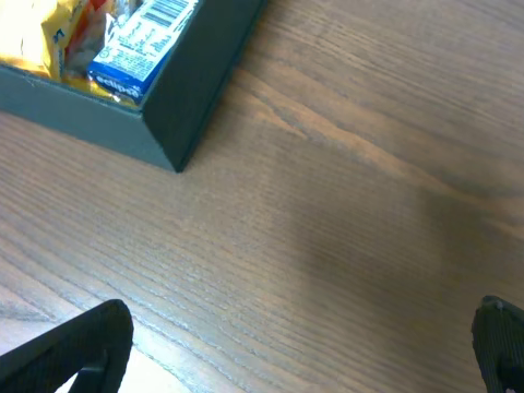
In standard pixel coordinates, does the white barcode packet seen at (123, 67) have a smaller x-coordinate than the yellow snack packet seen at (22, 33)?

No.

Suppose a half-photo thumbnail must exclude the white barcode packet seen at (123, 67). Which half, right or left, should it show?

Right.

